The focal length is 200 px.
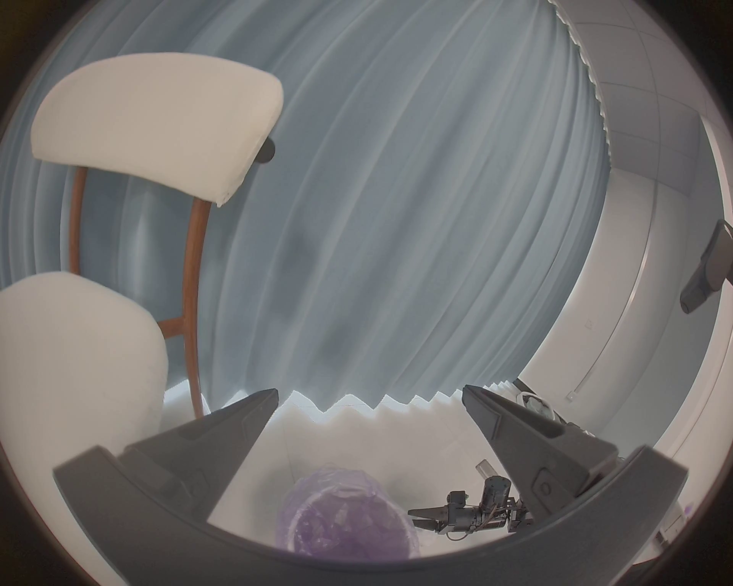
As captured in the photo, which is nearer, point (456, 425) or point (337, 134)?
point (337, 134)

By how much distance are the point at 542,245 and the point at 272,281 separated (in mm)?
1165

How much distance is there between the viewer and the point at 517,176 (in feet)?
1.684

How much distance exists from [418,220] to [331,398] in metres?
0.676

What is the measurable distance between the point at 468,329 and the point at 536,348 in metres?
1.404

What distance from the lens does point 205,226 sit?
0.252m

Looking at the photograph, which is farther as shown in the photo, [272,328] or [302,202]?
[272,328]

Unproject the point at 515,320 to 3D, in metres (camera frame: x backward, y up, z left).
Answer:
(-0.971, -0.155, -0.859)

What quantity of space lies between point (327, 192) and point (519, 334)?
54.27 inches

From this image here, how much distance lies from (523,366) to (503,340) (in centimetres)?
99.5

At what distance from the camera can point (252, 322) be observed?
495mm

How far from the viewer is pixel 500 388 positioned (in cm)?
145.5

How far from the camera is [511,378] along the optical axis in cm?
155.7

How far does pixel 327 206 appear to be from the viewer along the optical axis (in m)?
0.391

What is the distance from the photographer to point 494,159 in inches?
18.86

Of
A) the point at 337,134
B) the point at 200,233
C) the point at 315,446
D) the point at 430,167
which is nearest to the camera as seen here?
the point at 200,233

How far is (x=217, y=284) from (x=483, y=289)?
87.0 cm

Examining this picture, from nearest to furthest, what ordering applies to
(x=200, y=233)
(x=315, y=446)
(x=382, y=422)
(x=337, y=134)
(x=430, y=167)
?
(x=200, y=233) → (x=337, y=134) → (x=430, y=167) → (x=315, y=446) → (x=382, y=422)

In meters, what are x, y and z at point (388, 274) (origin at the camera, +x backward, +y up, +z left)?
(-0.526, 0.050, -0.057)

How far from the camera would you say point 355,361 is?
2.074ft

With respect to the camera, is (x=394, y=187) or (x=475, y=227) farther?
(x=475, y=227)

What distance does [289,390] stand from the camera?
0.625 metres

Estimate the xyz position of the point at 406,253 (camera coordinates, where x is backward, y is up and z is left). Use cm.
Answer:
(-50.2, 10.3, -10.3)
